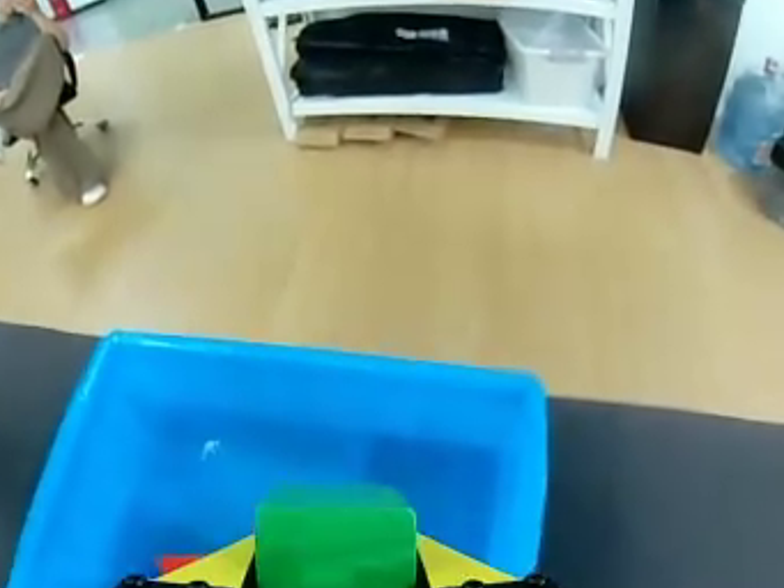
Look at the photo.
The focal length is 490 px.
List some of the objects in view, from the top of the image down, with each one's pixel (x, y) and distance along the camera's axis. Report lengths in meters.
- black bag: [380, 53], 1.346 m
- white metal shelf: [506, 104], 1.354 m

